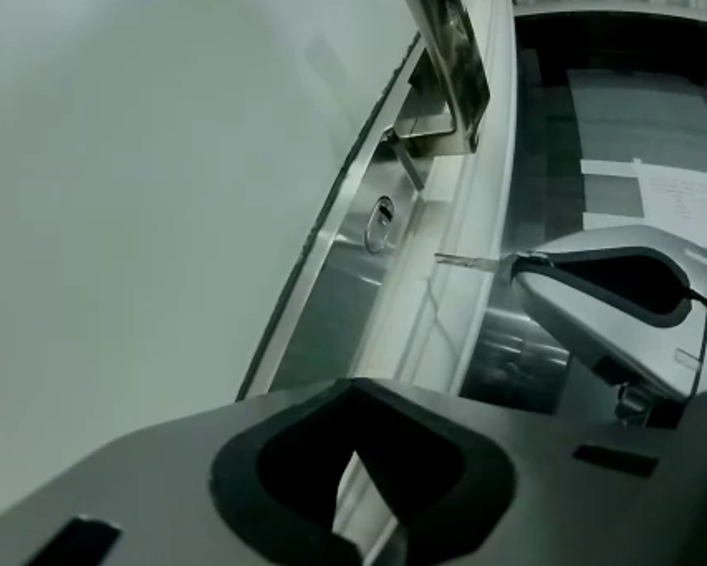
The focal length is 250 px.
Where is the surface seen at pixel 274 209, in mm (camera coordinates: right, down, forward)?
(-37, -34, 108)

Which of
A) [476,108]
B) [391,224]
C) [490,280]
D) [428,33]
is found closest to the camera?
[428,33]

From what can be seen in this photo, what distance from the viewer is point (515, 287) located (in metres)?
0.120

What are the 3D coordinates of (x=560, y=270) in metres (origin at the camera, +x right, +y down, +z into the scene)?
(0.104, -0.004, 0.104)

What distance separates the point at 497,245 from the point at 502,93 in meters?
0.244

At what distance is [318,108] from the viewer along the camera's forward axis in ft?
0.366

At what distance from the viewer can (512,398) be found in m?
0.410

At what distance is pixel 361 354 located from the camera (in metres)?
0.171

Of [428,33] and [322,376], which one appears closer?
[428,33]

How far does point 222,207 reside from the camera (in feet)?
0.295

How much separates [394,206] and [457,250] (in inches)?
3.29

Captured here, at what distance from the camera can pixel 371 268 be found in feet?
0.509

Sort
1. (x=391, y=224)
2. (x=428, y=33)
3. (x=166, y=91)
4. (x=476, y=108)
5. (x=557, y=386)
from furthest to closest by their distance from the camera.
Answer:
(x=557, y=386)
(x=391, y=224)
(x=476, y=108)
(x=428, y=33)
(x=166, y=91)

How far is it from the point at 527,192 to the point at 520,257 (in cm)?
49.5

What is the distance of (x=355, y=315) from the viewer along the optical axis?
15.3 cm

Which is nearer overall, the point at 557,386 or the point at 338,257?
the point at 338,257

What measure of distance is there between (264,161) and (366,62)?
0.351 ft

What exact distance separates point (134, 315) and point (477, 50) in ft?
0.624

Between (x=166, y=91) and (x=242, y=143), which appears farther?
(x=242, y=143)

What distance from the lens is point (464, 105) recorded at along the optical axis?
0.369ft

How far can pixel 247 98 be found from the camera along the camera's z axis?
8.4 centimetres

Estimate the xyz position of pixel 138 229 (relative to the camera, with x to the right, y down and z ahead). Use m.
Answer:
(-0.074, -0.017, 0.068)

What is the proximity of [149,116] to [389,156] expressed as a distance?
0.427 ft
